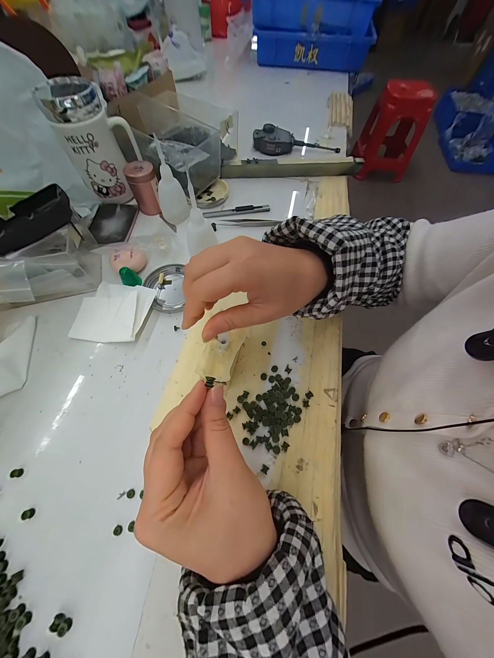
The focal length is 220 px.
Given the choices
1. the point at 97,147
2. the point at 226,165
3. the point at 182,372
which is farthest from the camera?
the point at 226,165

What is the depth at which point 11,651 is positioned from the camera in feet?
0.53

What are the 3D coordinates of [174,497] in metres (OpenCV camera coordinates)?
(-0.041, 0.095, 0.122)

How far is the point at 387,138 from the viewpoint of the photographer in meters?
1.71

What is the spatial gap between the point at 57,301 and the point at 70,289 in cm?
2.9

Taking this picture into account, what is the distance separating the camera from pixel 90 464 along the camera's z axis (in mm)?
218

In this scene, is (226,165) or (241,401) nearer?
(241,401)

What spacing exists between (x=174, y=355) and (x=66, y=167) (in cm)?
35.2

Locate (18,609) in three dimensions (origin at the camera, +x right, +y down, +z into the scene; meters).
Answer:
(-0.180, 0.222, 0.172)

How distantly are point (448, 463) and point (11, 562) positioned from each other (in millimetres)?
362

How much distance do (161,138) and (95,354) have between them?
1.453 feet

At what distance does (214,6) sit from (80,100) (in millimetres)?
1069

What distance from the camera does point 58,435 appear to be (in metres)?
0.23

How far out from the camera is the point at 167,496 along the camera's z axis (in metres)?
0.12

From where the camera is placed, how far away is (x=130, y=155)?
363 mm

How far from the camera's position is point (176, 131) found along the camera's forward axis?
0.40 meters

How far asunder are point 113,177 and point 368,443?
1.695 feet

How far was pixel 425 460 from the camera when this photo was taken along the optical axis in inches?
6.72

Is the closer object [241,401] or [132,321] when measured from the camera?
[241,401]

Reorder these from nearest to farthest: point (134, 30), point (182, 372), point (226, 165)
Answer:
point (182, 372) < point (226, 165) < point (134, 30)

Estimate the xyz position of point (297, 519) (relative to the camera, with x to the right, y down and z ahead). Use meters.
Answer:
(0.034, 0.127, 0.146)

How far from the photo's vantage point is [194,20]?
2.136 ft

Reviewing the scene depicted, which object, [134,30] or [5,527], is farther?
[134,30]
